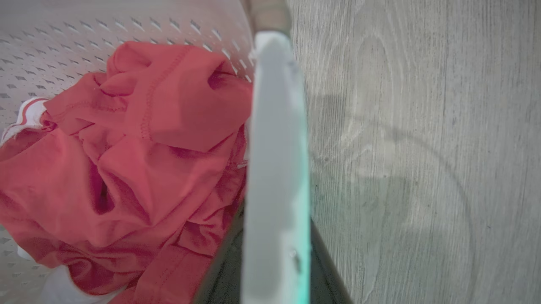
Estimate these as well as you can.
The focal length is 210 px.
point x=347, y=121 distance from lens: 198 mm.
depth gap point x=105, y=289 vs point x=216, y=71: 27 mm.
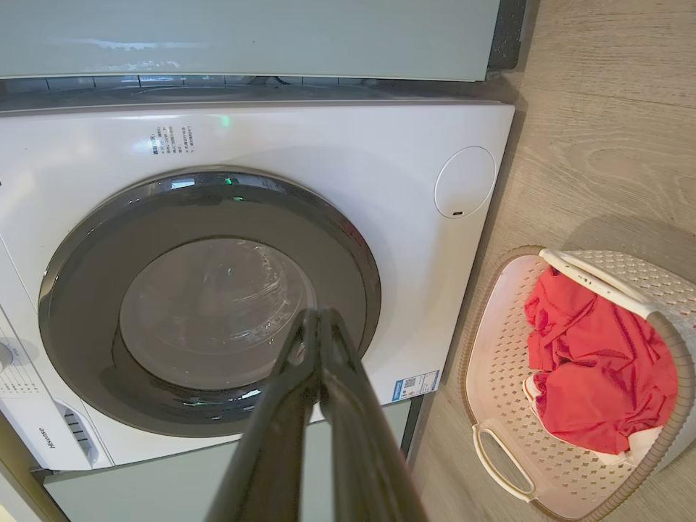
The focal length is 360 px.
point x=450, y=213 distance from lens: 586 mm.
